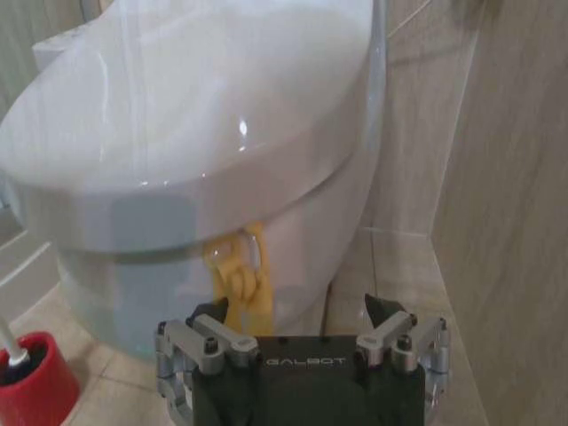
How much larger is the depth of the point at (459, 186) than that of the point at (324, 351)?
A) 24.9 cm
B) 51.8 cm
C) 12.0 cm
B
At what distance from the camera does the point at (508, 240) appear?
A) 5.3 cm
B) 22.2 cm
C) 10.8 cm
D) 45.6 cm
D
Tell me the distance between the camera and the point at (453, 286).
A) 35.0 cm
B) 20.0 cm
C) 61.1 cm
D) 106.8 cm
C
What's the distance to the point at (408, 113) from the camera position?
A) 72.5 cm
B) 108.7 cm
C) 162.7 cm
D) 48.4 cm
A
Is the point at (476, 114) more remote from the camera than the point at (553, 112)?
A) Yes
B) No
A
